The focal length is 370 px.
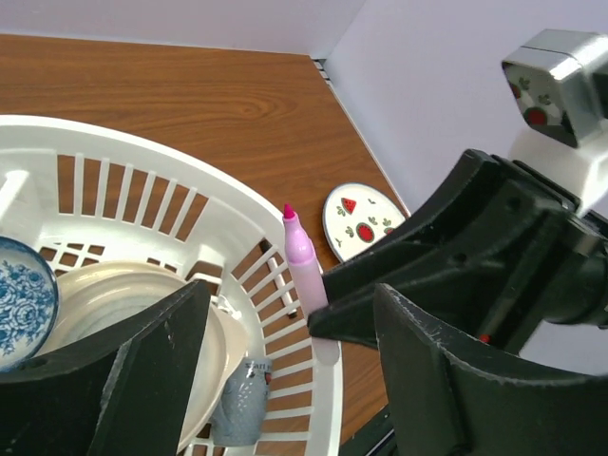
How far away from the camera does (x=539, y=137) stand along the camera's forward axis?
0.598ft

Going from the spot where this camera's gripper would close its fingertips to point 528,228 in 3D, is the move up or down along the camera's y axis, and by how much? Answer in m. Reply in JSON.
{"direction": "up", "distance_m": 0.026}

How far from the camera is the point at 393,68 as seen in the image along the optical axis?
803 millimetres

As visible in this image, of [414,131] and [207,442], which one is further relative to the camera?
[414,131]

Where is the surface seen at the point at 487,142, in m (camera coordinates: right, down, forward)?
(0.334, -0.168, 0.692)

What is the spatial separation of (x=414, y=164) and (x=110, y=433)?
0.82 metres

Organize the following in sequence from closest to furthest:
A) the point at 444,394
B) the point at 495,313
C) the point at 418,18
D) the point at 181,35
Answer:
the point at 444,394 → the point at 495,313 → the point at 181,35 → the point at 418,18

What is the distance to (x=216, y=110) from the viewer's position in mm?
640

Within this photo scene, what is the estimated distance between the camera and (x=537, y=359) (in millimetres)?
718

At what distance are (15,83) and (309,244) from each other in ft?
1.75

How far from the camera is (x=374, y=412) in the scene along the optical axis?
531 mm

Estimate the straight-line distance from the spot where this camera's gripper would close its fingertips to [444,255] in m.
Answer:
0.08

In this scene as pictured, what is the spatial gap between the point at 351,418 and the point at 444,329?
1.551ft

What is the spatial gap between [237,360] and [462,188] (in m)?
0.26

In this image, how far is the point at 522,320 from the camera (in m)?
0.17

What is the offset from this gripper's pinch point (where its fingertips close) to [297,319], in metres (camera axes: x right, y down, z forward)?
(-0.010, 0.104, 0.391)

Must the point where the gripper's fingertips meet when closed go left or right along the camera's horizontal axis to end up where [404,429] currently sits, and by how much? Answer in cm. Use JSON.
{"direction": "right", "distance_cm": 3.5}

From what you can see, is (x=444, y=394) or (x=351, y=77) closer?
(x=444, y=394)

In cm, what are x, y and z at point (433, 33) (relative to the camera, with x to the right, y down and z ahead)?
(24.2, -38.7, 71.9)

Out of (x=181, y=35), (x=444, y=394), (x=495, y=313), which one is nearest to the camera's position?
(x=444, y=394)

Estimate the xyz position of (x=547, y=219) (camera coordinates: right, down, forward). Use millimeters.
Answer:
(98, -5, 152)

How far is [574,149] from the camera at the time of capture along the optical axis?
6.38 inches

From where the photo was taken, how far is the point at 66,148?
0.34 m

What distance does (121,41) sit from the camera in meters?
0.60

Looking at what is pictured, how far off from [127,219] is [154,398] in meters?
0.42

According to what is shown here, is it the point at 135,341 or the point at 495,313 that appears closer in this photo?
the point at 135,341

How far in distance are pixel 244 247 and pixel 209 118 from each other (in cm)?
29.8
